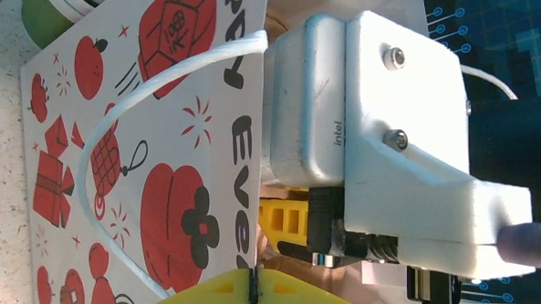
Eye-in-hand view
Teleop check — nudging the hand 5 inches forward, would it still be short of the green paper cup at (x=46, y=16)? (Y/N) Y
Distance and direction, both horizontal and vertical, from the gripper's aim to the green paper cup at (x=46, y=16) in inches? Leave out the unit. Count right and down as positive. -5.6, -2.0
